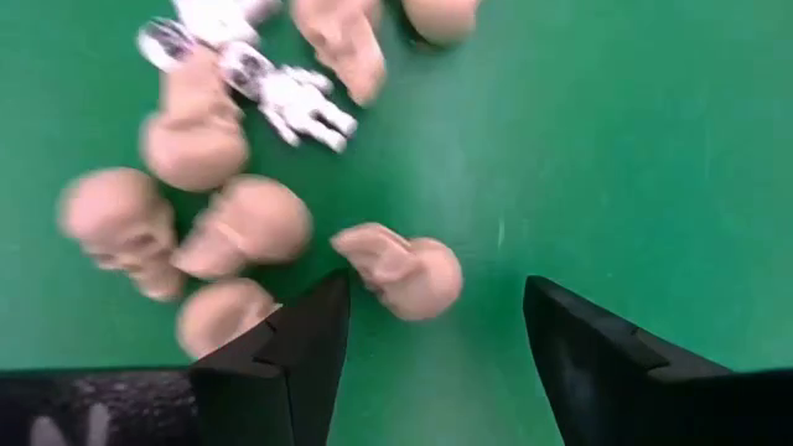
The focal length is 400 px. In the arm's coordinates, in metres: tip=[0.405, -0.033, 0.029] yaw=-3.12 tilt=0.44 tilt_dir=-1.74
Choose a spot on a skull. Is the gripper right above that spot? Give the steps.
Skull: at (117, 214)
Where the gripper would land: (439, 292)
Gap right in the image ≈ -0.073 m
Gap up in the image ≈ 0.019 m
Image right, in the arm's axes = (cos(yaw), sin(yaw)) = (cos(-3.12), sin(-3.12)) = (-1.000, -0.022)
Image up, in the arm's axes = (-sin(yaw), cos(yaw)) = (0.022, -1.000)
Move = gap right × image right + gap up × image up = -0.073 × (-1.000, -0.022) + 0.019 × (0.022, -1.000) = (0.073, -0.017) m
Goal = tip + move = (0.405, -0.033) + (0.073, -0.017) = (0.478, -0.050) m
Length of the move = √(0.073² + (-0.017)²) = 0.075 m
Lined up (within 0.02 m)? 0.075 ≥ 0.02, so no
